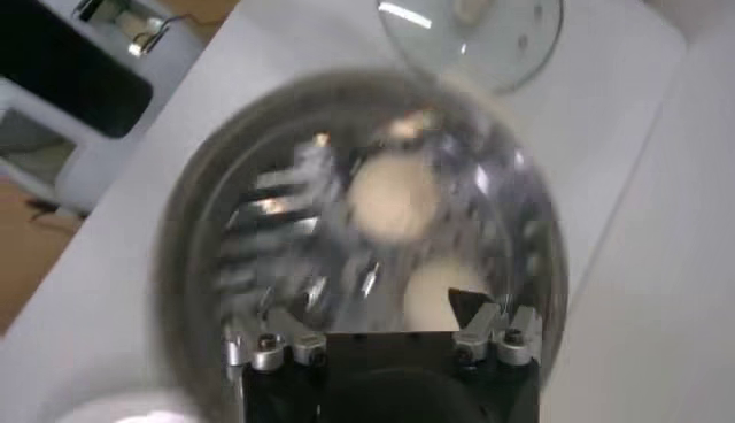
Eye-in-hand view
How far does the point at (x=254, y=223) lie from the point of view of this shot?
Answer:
32.6 centimetres
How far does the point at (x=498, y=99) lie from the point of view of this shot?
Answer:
53.7 centimetres
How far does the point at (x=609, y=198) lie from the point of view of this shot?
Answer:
56.1 centimetres
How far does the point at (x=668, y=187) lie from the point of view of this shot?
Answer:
58.2 centimetres
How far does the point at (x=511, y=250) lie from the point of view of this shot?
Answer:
32.9 centimetres
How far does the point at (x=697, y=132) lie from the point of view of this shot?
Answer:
60.2 centimetres
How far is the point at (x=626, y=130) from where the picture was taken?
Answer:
57.7 centimetres
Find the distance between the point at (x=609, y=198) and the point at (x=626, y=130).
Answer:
11.3 centimetres
